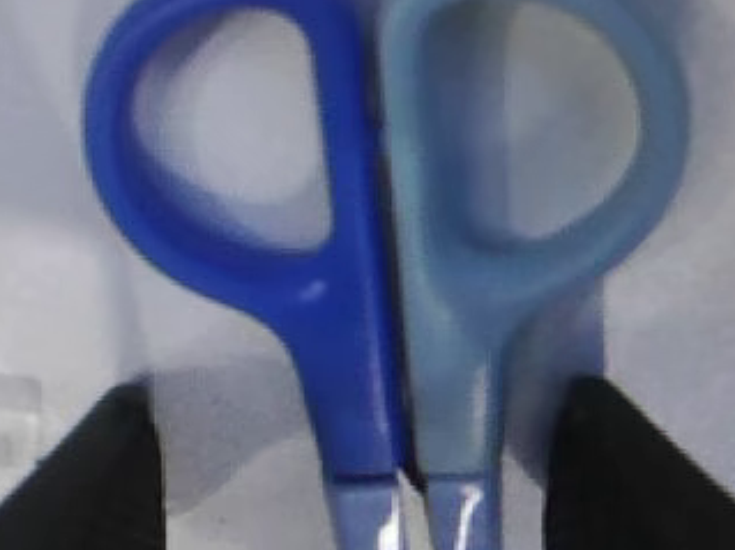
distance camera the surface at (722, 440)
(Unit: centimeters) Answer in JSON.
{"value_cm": 12.3}
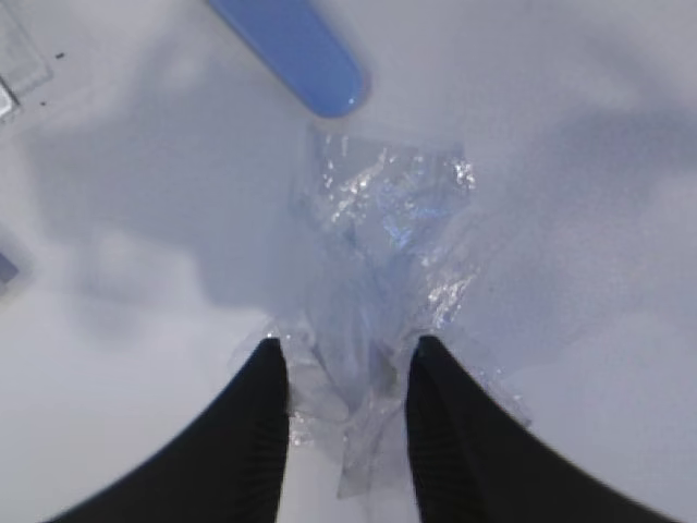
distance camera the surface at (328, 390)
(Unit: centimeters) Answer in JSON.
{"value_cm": 14.3}
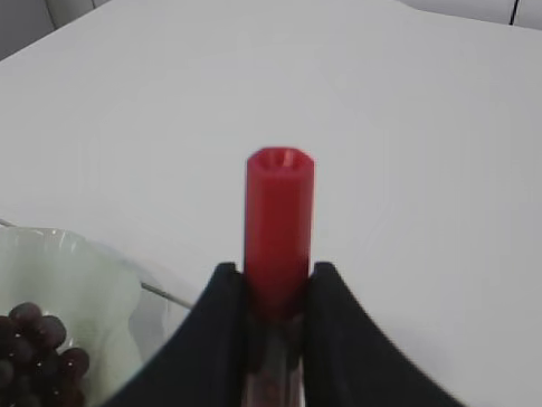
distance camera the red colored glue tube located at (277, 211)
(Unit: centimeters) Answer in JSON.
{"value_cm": 9.7}
